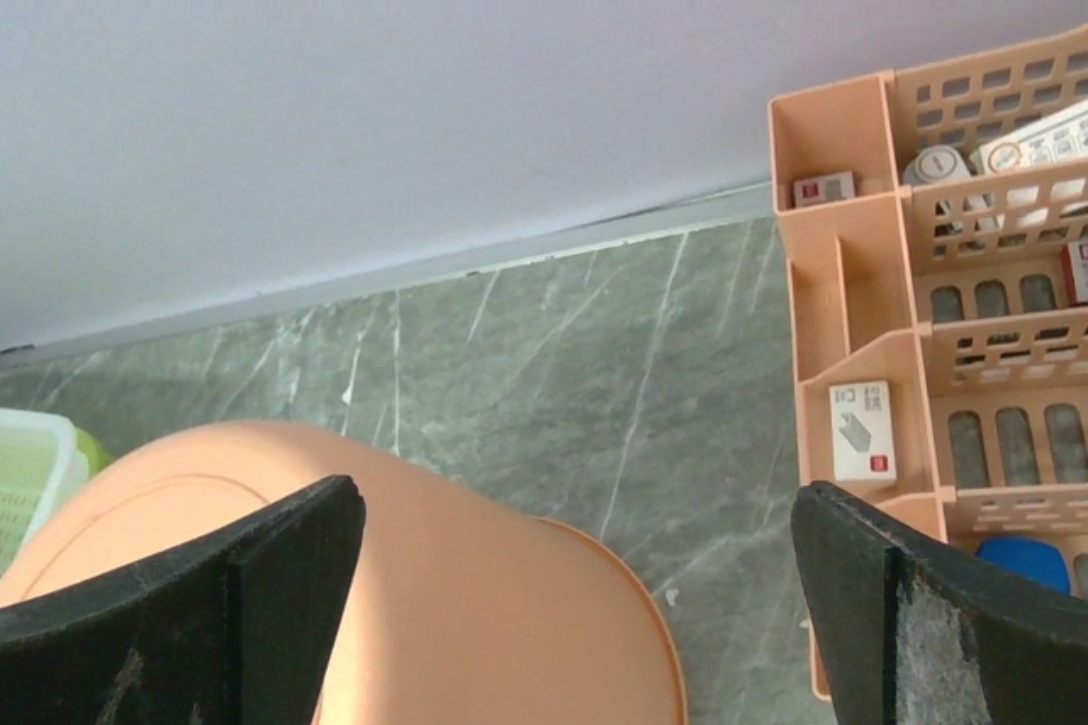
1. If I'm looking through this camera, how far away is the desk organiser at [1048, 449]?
~38.3 cm
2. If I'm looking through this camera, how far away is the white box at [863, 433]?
~38.2 cm
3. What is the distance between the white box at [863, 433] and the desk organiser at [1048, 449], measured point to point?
~9.8 cm
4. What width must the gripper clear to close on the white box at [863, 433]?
~2.9 cm
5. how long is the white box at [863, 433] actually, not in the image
~5.5 cm
